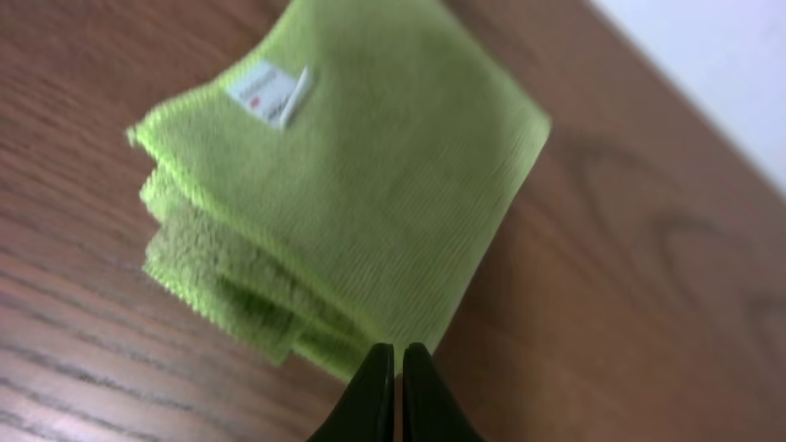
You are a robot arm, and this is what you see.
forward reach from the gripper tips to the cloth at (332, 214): 7 cm
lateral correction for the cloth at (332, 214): left
